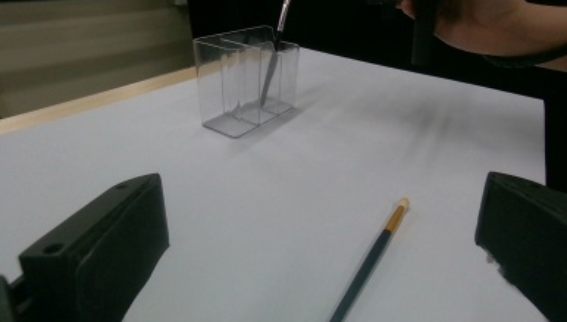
What's the depth of pixel column 21, row 87 in this frame? Answer in a sentence.
That's 1.286 m.
Guess how far pixel column 553, row 269 is from the lens. Tell me briefly.
0.070 m or so.
Estimate how far from the lens pixel column 52, row 77 is. Tell me briefly.
Estimated at 1.359 m.
Does pixel column 303, row 268 fall at a range of less than 0.1 m from the camera?
no
Checking: how far is pixel column 103, row 252 from my camera right now? Answer in a sentence.
The camera is 0.062 m from pixel column 103, row 252.
Would pixel column 138, row 53 be more than 3 m from the camera in this shot?
no
